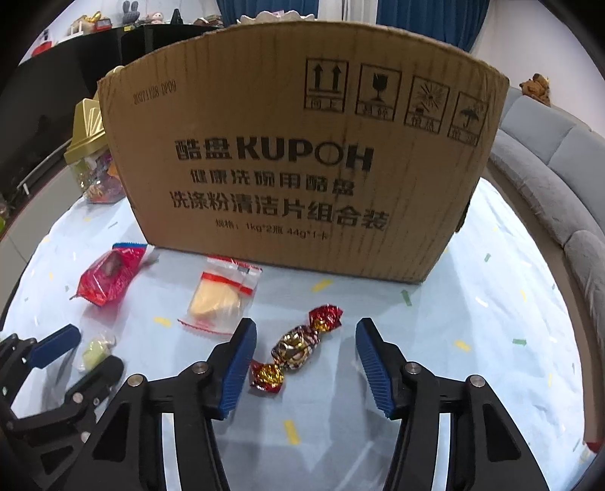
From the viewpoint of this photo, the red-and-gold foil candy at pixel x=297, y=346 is 11.5 cm away.
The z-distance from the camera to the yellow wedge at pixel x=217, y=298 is 14.0 cm.
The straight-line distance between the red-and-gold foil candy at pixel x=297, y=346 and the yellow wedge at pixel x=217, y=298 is 6.0 cm.
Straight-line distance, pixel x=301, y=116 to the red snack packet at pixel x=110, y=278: 17.2 cm.
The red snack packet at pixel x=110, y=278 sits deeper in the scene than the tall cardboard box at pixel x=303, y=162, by 2.8 cm.
